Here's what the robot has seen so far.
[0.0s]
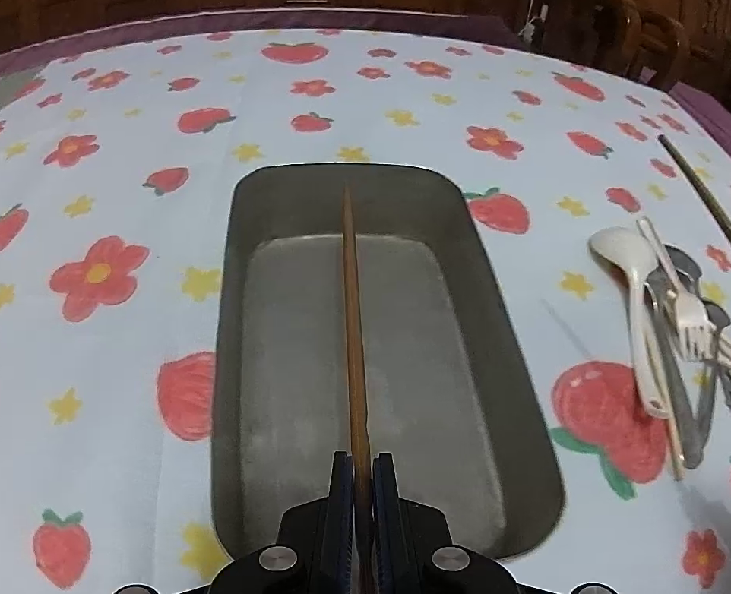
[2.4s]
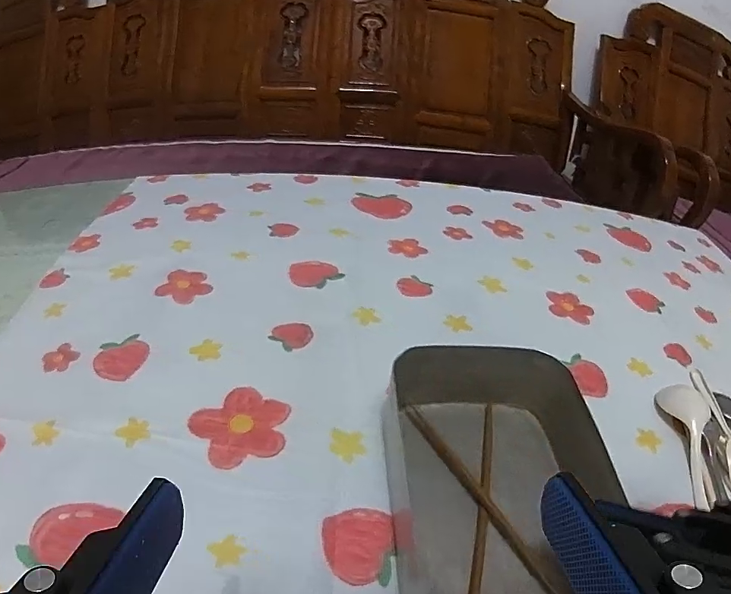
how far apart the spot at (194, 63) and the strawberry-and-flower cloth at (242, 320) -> 112.3 centimeters
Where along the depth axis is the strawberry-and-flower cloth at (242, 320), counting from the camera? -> 38.8 centimeters
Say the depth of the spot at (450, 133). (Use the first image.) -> 40.3 centimeters
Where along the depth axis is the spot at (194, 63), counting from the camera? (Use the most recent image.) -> 117.0 centimeters
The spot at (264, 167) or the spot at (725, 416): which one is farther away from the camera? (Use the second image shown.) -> The spot at (264, 167)
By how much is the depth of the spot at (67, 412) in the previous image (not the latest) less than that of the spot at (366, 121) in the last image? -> 105.0 centimeters
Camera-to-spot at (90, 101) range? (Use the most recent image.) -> 117.8 centimeters
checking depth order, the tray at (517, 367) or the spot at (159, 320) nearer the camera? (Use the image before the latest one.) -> The tray at (517, 367)
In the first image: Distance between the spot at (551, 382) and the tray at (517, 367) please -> 6.9 centimeters
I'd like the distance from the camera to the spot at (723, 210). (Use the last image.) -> 130.6 centimeters
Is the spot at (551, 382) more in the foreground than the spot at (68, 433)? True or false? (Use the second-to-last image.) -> False
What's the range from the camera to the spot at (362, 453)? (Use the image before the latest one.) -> 14.0 centimeters
